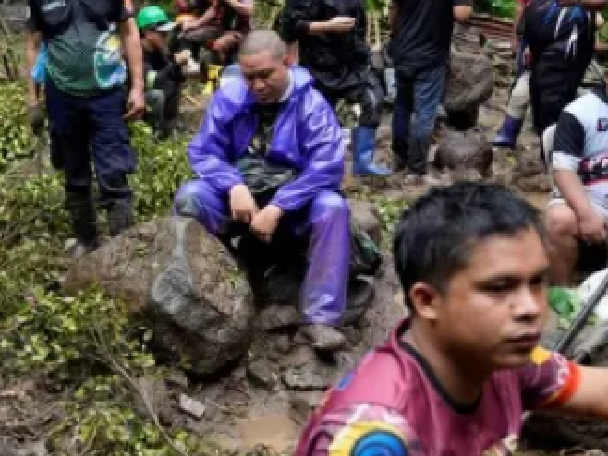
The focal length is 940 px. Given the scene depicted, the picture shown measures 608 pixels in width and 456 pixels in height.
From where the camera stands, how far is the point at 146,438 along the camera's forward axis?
12.2 feet

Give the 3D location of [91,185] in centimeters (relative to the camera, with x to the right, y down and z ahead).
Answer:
(-124, -25, 543)

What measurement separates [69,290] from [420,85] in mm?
3979

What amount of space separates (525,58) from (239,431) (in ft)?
15.5

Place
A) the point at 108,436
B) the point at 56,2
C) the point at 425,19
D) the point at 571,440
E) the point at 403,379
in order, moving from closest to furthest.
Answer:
1. the point at 403,379
2. the point at 108,436
3. the point at 571,440
4. the point at 56,2
5. the point at 425,19

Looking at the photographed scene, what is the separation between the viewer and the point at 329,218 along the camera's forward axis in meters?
4.74

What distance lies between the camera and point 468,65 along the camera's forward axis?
9373 millimetres

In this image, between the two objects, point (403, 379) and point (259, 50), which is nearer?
point (403, 379)

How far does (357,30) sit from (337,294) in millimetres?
3529

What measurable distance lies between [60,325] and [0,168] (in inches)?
126

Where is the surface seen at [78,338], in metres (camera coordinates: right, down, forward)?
(-1.04, 0.51, 4.25)

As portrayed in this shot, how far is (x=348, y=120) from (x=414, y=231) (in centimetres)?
735

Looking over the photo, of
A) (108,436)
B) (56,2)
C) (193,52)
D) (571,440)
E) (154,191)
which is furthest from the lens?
(193,52)

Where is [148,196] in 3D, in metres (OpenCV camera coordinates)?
(-1.06, -0.22, 6.37)

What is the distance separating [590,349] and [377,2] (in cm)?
796

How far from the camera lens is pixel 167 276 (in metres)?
4.41

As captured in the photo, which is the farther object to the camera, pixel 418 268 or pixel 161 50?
pixel 161 50

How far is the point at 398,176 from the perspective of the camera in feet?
26.4

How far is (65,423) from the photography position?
369cm

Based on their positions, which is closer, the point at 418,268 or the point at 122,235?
the point at 418,268

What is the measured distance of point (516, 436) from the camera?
207 cm

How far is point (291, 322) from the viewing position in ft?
16.1

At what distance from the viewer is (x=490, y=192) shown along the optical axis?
197 cm
